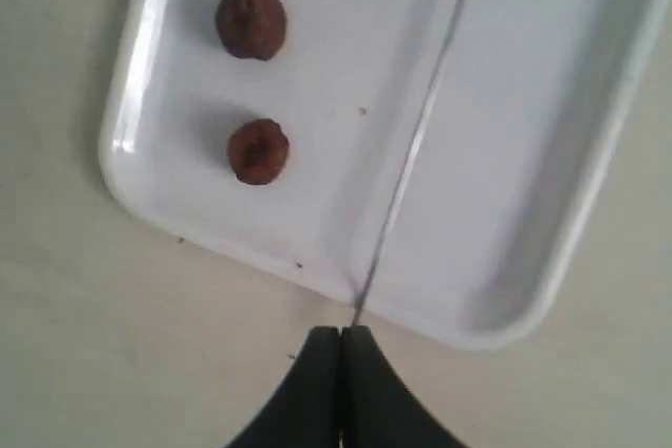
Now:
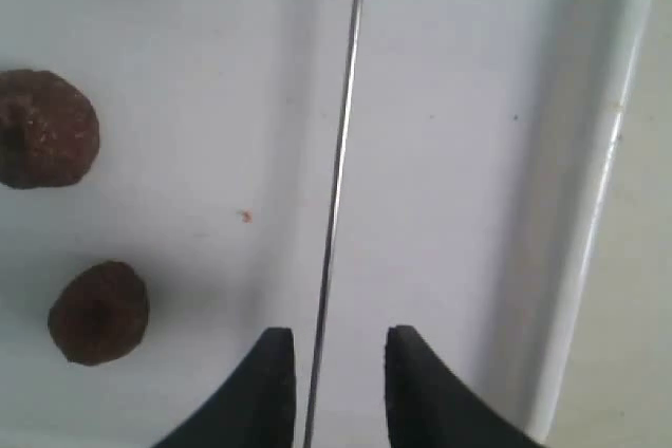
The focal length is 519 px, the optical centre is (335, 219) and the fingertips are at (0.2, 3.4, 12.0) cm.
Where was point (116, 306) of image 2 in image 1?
[272, 144]
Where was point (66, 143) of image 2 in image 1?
[270, 31]
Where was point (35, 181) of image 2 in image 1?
[246, 50]
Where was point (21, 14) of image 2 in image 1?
out of view
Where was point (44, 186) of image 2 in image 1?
[250, 57]
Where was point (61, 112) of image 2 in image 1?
[273, 11]
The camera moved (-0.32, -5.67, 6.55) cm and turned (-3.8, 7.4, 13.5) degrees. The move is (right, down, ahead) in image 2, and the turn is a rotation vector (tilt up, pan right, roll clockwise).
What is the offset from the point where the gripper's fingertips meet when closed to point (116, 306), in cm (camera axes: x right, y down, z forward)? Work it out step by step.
Match in image 1: (272, 144)
Lens distortion: small
With the camera's turn undone = (272, 144) rotated by (3.8, -7.4, -13.5) degrees = (181, 132)
Parallax in y = 132 − 306 = -174 px
Pixels from centre = 132 − 219 = -87 px
Depth = (focal length × move down − pixels from centre × move ahead) ÷ parallax = (519 × (-5.67) − (-87) × 6.55) ÷ (-174) = (-2942.73 − (-569.85)) ÷ (-174) = -2372.88 ÷ (-174) = 13.6 cm
Right of the camera = (x − centre x) × depth ÷ focal length = (116 − 335) × 13.6 ÷ 519 = -5.7 cm
Down from the camera = (y − centre y) × depth ÷ focal length = (306 − 219) × 13.6 ÷ 519 = 2.3 cm
Offset = (right, down, depth) − fingertips = (-5.7, 2.3, 13.6) − (0.2, 3.4, 12.0) = (-5.9, -1.1, 1.6) cm
Would closing now pinch that exact spot? no
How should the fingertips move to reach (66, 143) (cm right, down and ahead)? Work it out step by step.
Match in image 1: (270, 31)
Lens distortion: small
With the camera's turn undone = (270, 31) rotated by (3.8, -7.4, -13.5) degrees = (149, 15)
Parallax in y = 15 − 143 = -128 px
Pixels from centre = 15 − 219 = -204 px
Depth = (focal length × move down − pixels from centre × move ahead) ÷ parallax = (519 × (-5.67) − (-204) × 6.55) ÷ (-128) = (-2942.73 − (-1336.2)) ÷ (-128) = -1606.53 ÷ (-128) = 12.6 cm
Right of the camera = (x − centre x) × depth ÷ focal length = (66 − 335) × 12.6 ÷ 519 = -6.5 cm
Down from the camera = (y − centre y) × depth ÷ focal length = (143 − 219) × 12.6 ÷ 519 = -1.8 cm
Offset = (right, down, depth) − fingertips = (-6.5, -1.8, 12.6) − (0.2, 3.4, 12.0) = (-6.7, -5.2, 0.6) cm
Would closing now pinch that exact spot? no
